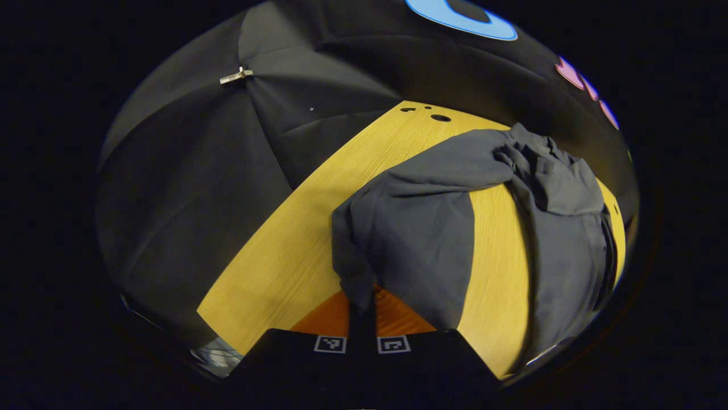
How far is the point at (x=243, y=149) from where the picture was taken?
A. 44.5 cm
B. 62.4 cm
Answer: A. 44.5 cm
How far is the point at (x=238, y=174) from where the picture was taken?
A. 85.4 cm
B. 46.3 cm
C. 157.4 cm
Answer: B. 46.3 cm
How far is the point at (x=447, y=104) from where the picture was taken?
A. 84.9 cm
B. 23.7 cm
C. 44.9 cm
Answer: C. 44.9 cm
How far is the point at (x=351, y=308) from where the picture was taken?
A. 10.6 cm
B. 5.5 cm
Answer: A. 10.6 cm
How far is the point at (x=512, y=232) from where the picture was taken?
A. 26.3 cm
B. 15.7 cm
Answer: B. 15.7 cm
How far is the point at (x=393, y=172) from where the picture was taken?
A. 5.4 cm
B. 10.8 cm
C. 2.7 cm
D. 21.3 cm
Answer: D. 21.3 cm
